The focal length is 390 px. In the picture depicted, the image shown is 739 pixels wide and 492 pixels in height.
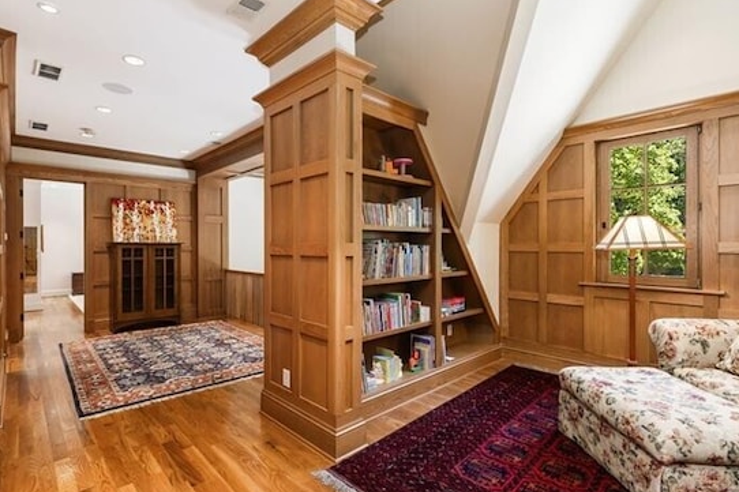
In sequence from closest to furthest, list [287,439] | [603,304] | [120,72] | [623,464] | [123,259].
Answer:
[623,464]
[287,439]
[120,72]
[603,304]
[123,259]

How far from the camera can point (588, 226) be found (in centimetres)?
371

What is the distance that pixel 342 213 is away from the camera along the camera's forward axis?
89.1 inches

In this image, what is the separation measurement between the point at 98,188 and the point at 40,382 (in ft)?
10.0

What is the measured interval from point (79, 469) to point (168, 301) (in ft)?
13.0

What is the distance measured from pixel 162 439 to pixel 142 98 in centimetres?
304

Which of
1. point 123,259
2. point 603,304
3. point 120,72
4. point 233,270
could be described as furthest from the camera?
point 233,270

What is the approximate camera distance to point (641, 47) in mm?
3443

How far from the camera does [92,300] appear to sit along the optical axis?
5165 millimetres

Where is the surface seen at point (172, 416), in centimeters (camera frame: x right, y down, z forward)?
(-140, 121, 264)

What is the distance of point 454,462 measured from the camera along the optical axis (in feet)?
7.06

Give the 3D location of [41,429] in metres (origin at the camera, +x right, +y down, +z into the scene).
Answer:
(-2.13, 1.20, 2.37)

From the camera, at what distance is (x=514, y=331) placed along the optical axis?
4196mm

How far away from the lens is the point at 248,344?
4559mm

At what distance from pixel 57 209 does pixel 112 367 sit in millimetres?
7655

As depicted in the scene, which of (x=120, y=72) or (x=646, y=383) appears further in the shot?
(x=120, y=72)

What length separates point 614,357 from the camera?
356 cm

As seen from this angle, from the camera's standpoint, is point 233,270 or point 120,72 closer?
point 120,72

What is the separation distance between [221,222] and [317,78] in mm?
4588

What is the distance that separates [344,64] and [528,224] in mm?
2689

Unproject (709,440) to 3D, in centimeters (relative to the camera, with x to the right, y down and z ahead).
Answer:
(141, 81, 168)

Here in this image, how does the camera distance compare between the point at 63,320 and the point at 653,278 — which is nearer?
the point at 653,278

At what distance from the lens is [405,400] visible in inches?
117
